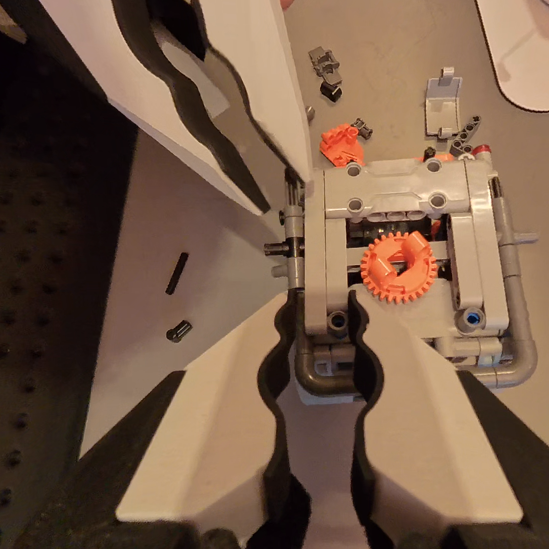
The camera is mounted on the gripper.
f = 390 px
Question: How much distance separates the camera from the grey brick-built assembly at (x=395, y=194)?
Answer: 6.1 in

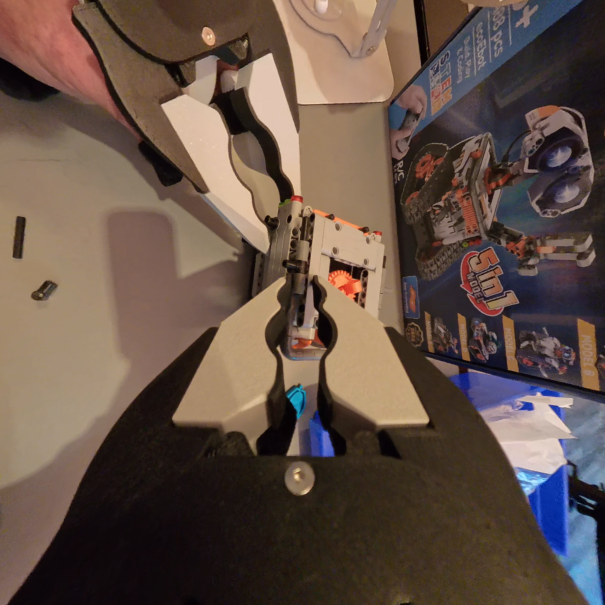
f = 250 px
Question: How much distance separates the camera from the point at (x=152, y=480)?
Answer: 2.0 in

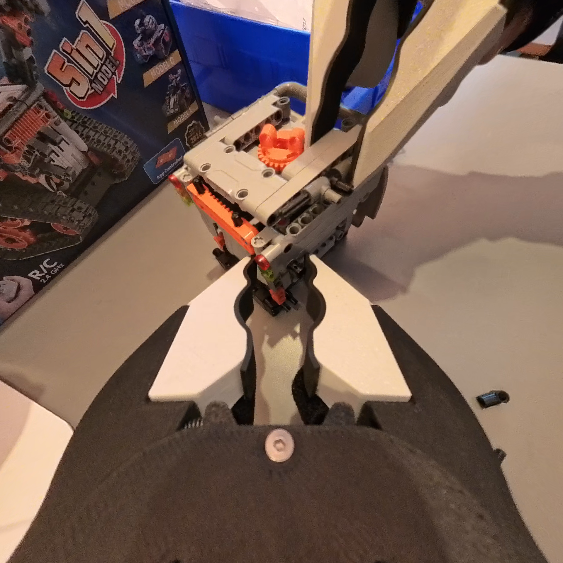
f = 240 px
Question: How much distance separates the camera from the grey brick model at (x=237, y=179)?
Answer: 4.5 in

